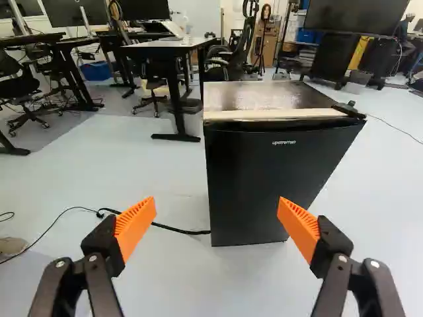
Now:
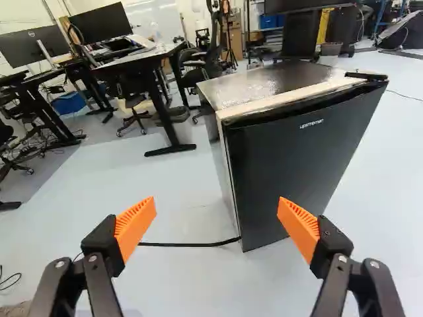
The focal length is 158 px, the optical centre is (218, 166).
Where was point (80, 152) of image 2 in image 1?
[95, 120]
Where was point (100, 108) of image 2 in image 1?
[124, 83]
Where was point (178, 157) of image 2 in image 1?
[180, 146]
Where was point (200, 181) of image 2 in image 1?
[194, 173]
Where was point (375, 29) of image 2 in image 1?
[412, 68]
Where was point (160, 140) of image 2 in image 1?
[169, 126]
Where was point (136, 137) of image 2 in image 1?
[148, 117]
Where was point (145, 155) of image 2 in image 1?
[152, 137]
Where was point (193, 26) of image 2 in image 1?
[231, 24]
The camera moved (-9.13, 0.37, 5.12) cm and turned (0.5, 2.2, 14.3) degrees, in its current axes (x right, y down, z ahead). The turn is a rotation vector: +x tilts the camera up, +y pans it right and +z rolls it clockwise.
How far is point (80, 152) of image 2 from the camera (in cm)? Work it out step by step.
Match in image 1: (95, 120)
Lens distortion: small
Corrected for the turn = (95, 120) rotated by (-0.5, -2.2, -14.3) degrees = (77, 154)
Parallax in x = 77 - 80 = -3 px, too small to triangulate
Depth ≈ 207.9 cm
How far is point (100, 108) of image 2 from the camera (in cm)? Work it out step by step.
Match in image 1: (124, 83)
Lens distortion: small
Corrected for the turn = (124, 83) rotated by (-0.5, -2.2, -14.3) degrees = (98, 110)
Parallax in x = 98 - 100 = -2 px, too small to triangulate
Depth ≈ 336.5 cm
